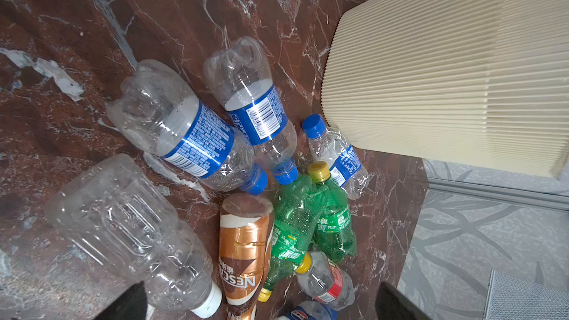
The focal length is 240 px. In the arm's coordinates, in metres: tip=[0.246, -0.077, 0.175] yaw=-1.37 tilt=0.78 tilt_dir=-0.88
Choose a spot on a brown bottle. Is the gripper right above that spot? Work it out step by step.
Brown bottle: at (241, 260)
Going straight down, the gripper lands at: (159, 221)
Gap right in the picture ≈ 0.078 m
Gap up in the picture ≈ -0.058 m
Picture right, in the arm's axes = (cos(yaw), sin(yaw)) = (cos(-1.37), sin(-1.37)) = (0.199, -0.980)
Picture up, in the arm's axes = (-sin(yaw), cos(yaw)) = (0.980, 0.199)
Move = gap right × picture right + gap up × picture up = 0.078 × (0.199, -0.980) + (-0.058) × (0.980, 0.199) = (-0.041, -0.088) m
New position = tip + move = (0.246, -0.077) + (-0.041, -0.088) = (0.205, -0.165) m
Length of the move = √((-0.041)² + (-0.088)²) = 0.097 m
Lined up (within 0.02 m)? 0.097 ≥ 0.02, so no
